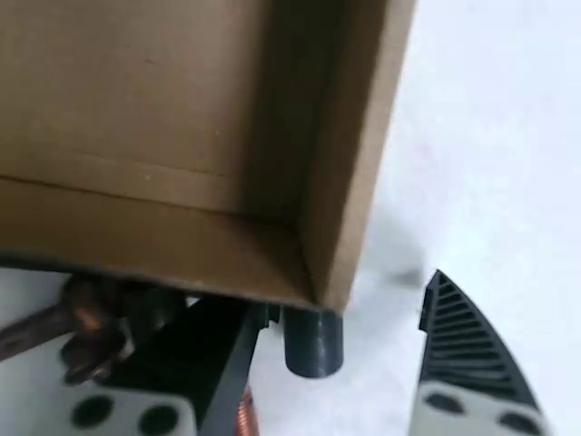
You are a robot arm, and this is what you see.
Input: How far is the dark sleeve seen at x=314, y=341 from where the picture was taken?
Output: About 5.1 in.
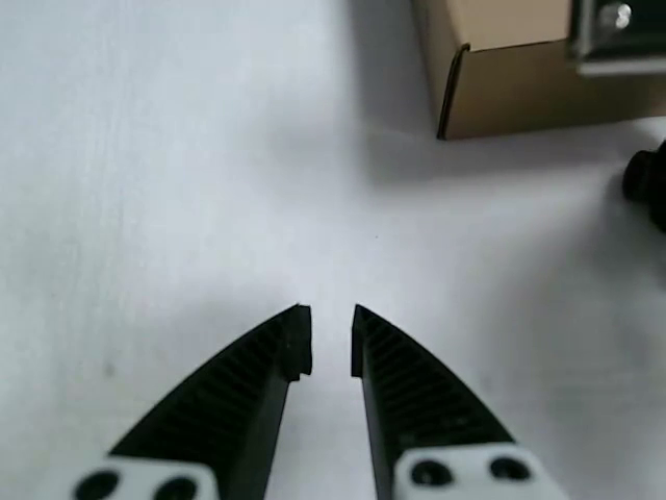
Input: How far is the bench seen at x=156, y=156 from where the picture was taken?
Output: About 7.8 in.
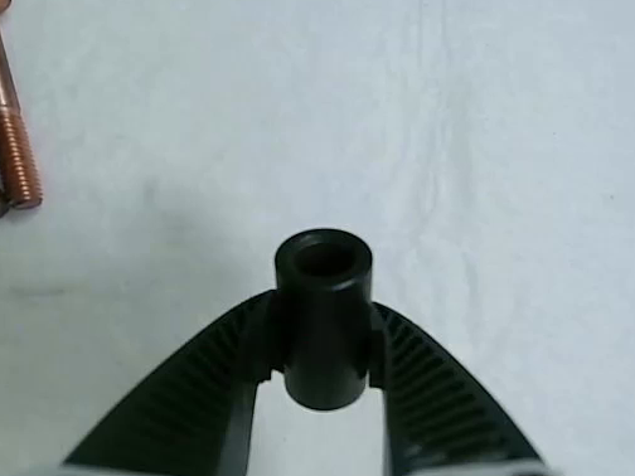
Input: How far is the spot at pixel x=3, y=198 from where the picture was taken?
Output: About 6.7 in.
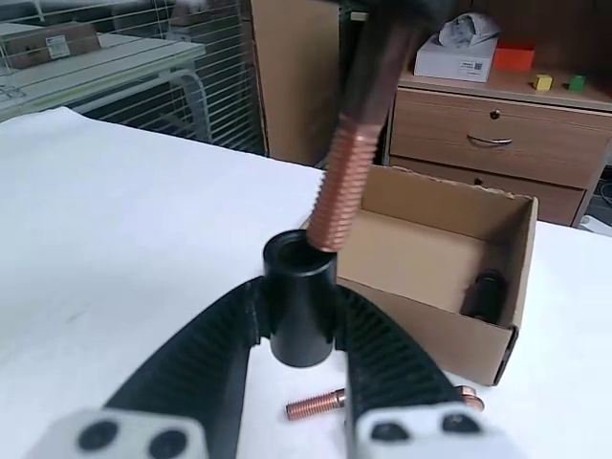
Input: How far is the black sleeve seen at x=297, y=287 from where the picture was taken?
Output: About 4.5 in.
